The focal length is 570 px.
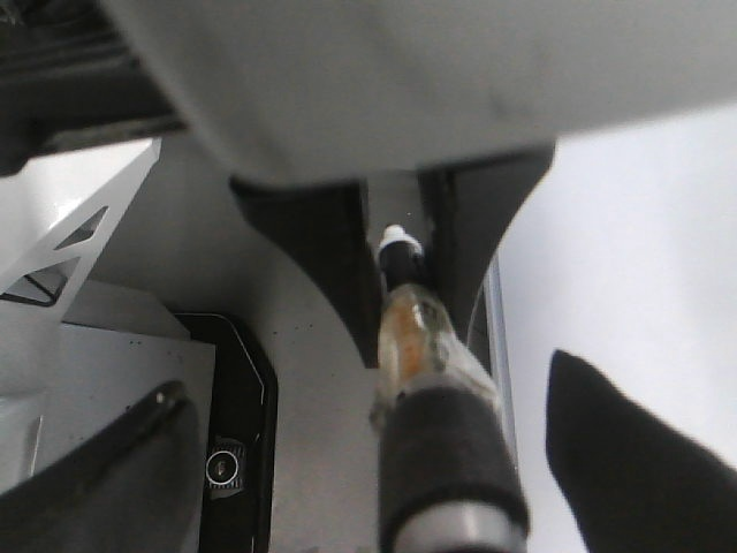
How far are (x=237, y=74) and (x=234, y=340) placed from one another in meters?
0.986

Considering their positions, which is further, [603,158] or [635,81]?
[603,158]

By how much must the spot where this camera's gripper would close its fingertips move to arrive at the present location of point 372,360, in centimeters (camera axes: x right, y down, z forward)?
(-0.1, -0.4, 4.6)

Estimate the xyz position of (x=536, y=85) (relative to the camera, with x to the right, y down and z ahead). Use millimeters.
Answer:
(21, -22, 69)

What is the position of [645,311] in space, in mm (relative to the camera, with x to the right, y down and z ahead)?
(182, 31, 370)

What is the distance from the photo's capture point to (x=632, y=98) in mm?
68

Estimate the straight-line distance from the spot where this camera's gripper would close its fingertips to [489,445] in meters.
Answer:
0.030

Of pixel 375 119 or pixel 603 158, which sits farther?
pixel 603 158

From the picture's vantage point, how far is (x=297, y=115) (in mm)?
76

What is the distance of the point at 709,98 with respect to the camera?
0.068 meters

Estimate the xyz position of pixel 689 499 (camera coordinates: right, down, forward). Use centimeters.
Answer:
(4.0, 2.9, 7.0)

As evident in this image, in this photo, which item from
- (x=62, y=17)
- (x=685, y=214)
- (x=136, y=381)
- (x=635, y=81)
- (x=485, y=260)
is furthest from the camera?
(x=136, y=381)

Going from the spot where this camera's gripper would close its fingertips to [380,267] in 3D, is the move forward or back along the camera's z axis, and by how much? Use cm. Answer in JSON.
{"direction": "forward", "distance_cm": 5.4}

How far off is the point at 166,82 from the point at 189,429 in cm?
6.9

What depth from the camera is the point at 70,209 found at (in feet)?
1.368

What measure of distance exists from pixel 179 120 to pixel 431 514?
0.078 m

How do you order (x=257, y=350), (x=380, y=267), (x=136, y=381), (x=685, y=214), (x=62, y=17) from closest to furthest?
(x=62, y=17), (x=380, y=267), (x=685, y=214), (x=136, y=381), (x=257, y=350)

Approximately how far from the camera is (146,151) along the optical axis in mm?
438

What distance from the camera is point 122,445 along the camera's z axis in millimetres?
87

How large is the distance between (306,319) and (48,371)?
2.145ft

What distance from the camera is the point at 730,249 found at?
1.092 feet

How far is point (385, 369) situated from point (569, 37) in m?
0.083

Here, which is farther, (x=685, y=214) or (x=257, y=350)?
(x=257, y=350)

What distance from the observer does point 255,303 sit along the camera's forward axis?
3.887 feet

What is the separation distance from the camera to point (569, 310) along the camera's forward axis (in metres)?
0.419

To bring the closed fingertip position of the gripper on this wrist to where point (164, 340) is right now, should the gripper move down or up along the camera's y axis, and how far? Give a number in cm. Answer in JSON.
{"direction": "down", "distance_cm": 7.2}

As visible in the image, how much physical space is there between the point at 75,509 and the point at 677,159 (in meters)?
0.392
